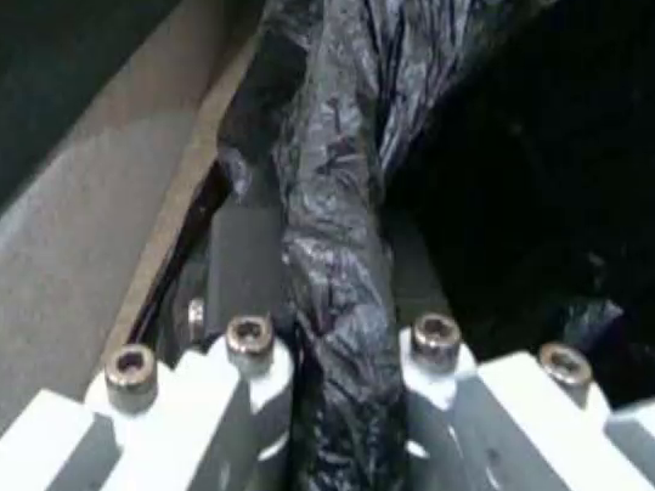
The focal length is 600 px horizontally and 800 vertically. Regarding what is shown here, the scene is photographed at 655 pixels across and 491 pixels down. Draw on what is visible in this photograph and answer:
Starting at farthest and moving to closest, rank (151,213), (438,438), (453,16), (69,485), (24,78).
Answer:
(151,213), (24,78), (453,16), (438,438), (69,485)

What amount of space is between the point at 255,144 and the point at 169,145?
0.591 metres

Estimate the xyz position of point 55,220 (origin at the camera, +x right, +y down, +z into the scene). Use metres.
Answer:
(-0.227, -0.015, 0.465)

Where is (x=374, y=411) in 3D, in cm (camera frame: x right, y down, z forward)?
(0.7, 1.9, 9.3)

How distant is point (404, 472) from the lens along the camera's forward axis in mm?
96

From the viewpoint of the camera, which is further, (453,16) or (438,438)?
(453,16)

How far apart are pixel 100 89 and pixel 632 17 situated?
43.3 centimetres

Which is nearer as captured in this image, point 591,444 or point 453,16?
point 591,444

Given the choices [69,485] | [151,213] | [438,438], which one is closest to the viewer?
[69,485]

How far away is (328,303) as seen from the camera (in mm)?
97

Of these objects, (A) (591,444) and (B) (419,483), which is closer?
(A) (591,444)

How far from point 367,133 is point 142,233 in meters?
0.563

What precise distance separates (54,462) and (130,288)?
56.4 centimetres

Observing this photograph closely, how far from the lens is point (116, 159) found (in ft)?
1.831

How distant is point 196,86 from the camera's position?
786 mm

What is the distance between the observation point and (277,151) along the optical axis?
131 millimetres

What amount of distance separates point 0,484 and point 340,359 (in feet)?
0.163

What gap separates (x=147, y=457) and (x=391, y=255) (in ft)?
0.179

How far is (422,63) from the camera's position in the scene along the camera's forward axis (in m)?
0.117

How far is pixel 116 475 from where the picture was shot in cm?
7.0

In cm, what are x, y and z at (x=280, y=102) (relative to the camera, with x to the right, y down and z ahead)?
(-1.1, -2.5, 13.6)

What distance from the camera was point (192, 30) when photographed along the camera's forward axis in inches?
29.89

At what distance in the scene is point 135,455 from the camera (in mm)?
72
